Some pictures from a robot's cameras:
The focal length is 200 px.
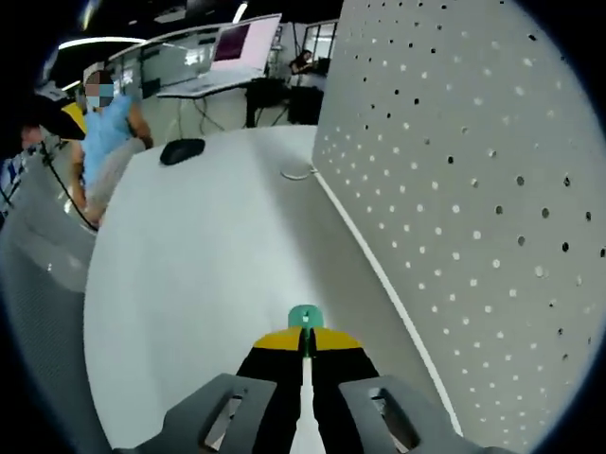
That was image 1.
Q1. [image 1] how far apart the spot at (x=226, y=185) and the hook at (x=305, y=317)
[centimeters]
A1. About 24.2 centimeters.

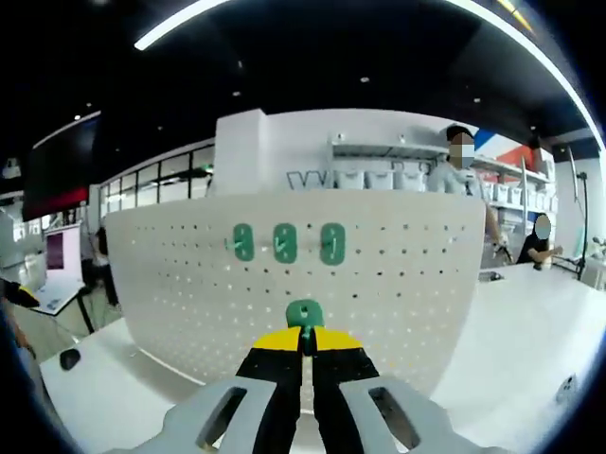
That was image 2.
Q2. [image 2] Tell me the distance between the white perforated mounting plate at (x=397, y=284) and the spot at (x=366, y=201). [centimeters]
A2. About 9.9 centimeters.

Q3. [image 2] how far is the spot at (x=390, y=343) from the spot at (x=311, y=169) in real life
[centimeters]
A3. About 266.1 centimeters.

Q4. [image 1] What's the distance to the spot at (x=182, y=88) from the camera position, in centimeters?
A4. About 43.3 centimeters.

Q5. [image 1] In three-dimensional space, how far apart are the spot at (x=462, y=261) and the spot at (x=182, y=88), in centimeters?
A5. About 79.2 centimeters.

